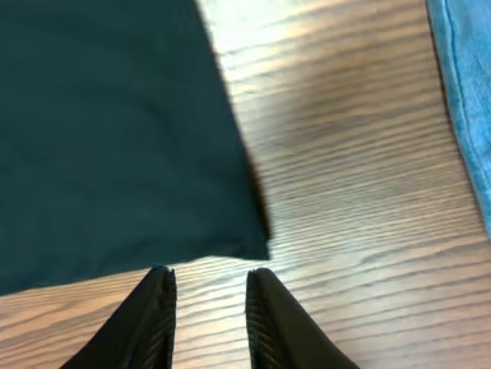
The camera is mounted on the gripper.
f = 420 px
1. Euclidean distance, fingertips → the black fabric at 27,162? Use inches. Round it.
10
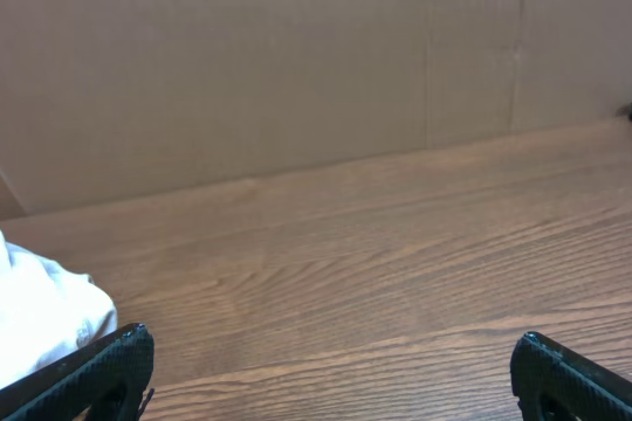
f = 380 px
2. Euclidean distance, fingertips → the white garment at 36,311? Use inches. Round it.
10
